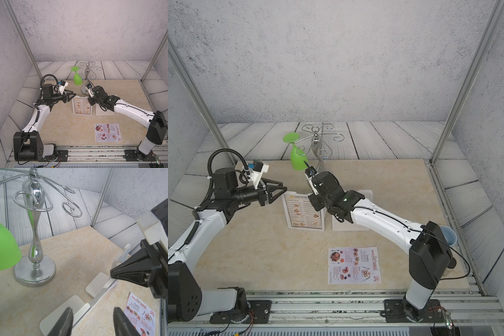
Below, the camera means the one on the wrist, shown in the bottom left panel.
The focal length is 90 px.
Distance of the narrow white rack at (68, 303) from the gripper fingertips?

28.0 cm

